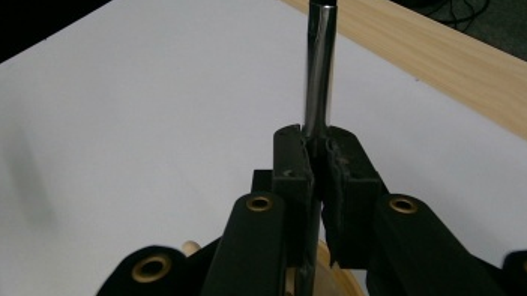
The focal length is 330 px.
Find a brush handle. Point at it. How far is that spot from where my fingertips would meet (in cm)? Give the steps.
Where the fingertips would meet: pixel (304, 146), depth ≈ 11.2 cm
Brush handle: pixel (322, 14), depth ≈ 8.1 cm
Forward = object depth - fingertip depth = 8.1 - 11.2 = -3.1 cm
Right of the fingertips ≈ 0.2 cm
Down from the fingertips ≈ -3.5 cm
Distance = sqrt(forward^2 + right^2 + down^2) = sqrt((-3.1)^2 + 0.2^2 + (-3.5)^2) = 4.7 cm
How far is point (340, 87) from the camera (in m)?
0.31
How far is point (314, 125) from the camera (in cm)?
9.3
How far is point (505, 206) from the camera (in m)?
0.23
